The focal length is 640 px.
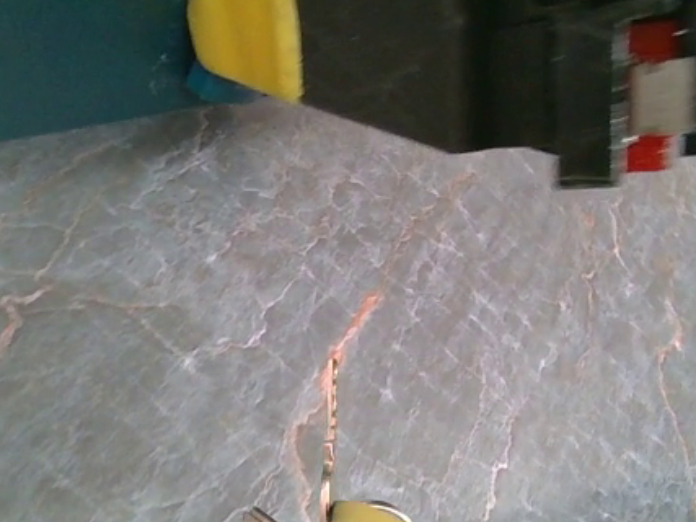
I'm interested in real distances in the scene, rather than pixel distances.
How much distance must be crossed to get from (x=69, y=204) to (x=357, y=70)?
0.398ft

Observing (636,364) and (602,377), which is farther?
(636,364)

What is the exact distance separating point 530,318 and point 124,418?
0.20 meters

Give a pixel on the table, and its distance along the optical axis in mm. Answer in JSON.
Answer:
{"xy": [538, 338], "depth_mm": 308}

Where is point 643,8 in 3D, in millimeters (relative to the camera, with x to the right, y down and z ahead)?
(36, -30, 81)

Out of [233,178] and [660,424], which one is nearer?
[233,178]

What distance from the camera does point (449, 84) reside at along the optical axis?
10.9cm

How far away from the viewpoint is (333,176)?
0.27 metres

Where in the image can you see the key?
[328,444]

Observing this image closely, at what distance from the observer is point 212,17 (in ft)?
0.46

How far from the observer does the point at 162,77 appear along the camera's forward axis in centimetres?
16.8

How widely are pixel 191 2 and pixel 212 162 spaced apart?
0.10m

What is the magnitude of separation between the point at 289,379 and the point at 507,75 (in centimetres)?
13.7

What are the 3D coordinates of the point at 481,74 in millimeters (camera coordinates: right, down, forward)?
(22, -31, 110)

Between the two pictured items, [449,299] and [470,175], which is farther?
[470,175]

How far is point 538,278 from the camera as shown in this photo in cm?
33.0

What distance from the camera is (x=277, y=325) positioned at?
0.22 m

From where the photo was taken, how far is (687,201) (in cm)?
48.7

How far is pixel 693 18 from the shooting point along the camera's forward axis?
8.1 centimetres
